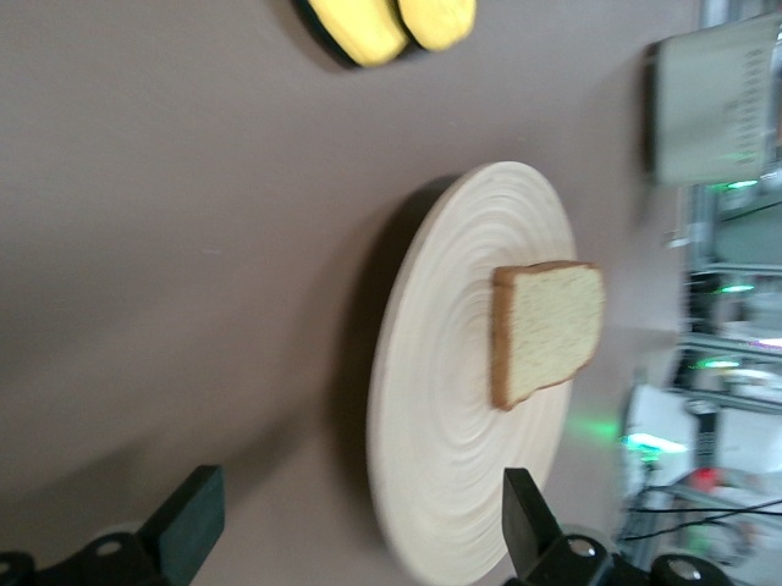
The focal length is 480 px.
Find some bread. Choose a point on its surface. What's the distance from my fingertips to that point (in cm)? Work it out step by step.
Where the fingertips would meet: pixel (365, 477), depth ≈ 16.4 cm
Bread: pixel (546, 331), depth ≈ 39.1 cm
Ahead = object depth − fingertip depth = 39.1 − 16.4 = 22.7 cm
Right of the fingertips ≈ 13.6 cm
Down from the fingertips ≈ -3.5 cm
Total distance = √(ahead² + right² + down²) = √(22.7² + 13.6² + (-3.5)²) = 26.7 cm
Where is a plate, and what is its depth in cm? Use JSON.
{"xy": [452, 404], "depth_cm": 33.1}
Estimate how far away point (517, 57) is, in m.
0.407
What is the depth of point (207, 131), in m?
0.195
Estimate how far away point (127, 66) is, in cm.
17.0
